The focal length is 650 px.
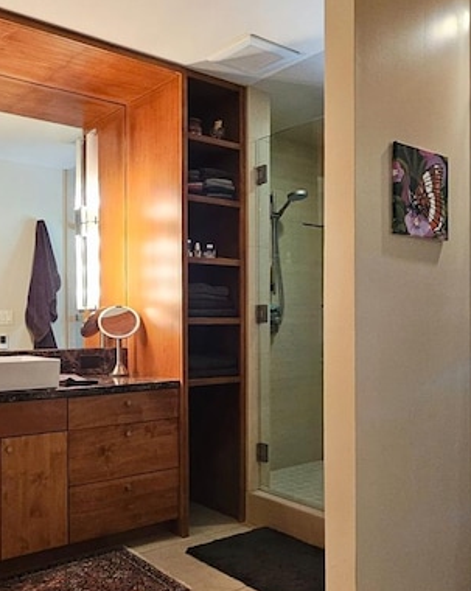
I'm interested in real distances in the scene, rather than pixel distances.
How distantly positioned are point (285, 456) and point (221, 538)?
604 millimetres

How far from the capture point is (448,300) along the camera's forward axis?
2533 mm

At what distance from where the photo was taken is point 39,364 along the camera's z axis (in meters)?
3.05

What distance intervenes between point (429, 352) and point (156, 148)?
193 centimetres

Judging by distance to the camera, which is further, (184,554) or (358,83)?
(184,554)

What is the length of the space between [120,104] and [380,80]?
2054 mm

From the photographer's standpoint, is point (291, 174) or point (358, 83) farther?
point (291, 174)

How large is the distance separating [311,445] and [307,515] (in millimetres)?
396

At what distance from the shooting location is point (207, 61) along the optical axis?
11.0ft

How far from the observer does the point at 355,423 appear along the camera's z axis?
2165 mm

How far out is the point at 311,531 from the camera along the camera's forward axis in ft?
11.3

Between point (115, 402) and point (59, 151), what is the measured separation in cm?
154

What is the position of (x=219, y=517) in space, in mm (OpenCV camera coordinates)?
(-101, 1267, 3898)

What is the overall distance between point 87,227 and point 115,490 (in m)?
1.54

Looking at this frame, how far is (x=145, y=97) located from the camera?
3.68 metres

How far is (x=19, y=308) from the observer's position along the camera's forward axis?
3572 mm

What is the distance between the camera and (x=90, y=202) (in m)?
3.89

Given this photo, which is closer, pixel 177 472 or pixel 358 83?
pixel 358 83

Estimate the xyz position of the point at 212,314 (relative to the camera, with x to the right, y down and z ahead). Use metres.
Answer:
(-0.14, 0.10, 3.69)

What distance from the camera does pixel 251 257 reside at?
148 inches

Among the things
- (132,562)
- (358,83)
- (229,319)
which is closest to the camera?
(358,83)

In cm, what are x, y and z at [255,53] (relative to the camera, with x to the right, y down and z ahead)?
(10, -124, 323)

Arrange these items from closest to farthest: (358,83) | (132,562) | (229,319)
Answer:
(358,83)
(132,562)
(229,319)
